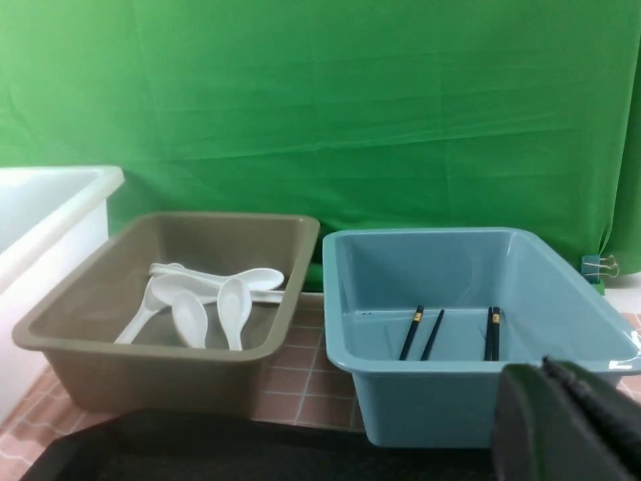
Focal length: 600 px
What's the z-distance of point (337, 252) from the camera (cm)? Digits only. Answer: 64.1
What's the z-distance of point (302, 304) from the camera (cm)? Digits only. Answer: 73.3
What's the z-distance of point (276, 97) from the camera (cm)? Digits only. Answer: 65.4
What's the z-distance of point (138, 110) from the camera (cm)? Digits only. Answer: 68.6
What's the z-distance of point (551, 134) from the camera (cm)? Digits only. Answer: 63.0
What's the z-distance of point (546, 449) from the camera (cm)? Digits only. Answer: 8.6
